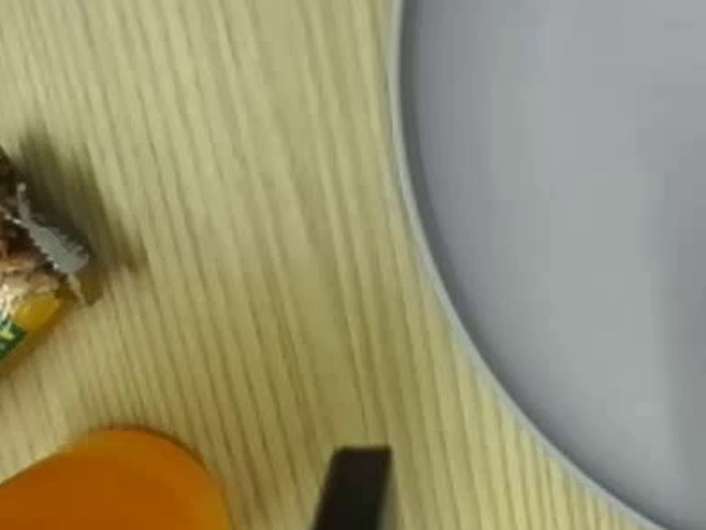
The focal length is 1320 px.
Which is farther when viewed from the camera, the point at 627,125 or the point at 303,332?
the point at 303,332

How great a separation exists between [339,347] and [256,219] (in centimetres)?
4.1

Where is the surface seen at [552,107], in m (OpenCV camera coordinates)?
(0.049, -0.039, 0.327)

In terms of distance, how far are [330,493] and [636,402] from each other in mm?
210

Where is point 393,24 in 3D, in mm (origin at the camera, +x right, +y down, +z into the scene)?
(10, -58, 327)

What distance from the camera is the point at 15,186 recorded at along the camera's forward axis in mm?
363

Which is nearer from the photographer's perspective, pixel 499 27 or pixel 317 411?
pixel 499 27

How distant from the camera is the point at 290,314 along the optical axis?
0.362 meters

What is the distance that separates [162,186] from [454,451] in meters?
0.106

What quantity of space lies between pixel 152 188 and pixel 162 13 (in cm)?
4.6

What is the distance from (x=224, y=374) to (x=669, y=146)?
0.451 ft

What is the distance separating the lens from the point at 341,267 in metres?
0.355

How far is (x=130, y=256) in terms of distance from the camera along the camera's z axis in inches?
14.58

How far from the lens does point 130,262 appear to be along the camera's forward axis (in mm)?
371

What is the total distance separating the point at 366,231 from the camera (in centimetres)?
35.1

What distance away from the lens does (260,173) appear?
1.160 ft

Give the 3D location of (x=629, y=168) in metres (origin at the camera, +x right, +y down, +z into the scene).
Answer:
(0.069, -0.024, 0.325)

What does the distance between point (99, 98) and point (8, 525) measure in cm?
11.3

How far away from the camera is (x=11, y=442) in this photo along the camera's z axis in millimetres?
396

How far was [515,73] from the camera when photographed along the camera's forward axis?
32.7cm

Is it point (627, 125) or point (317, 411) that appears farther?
point (317, 411)
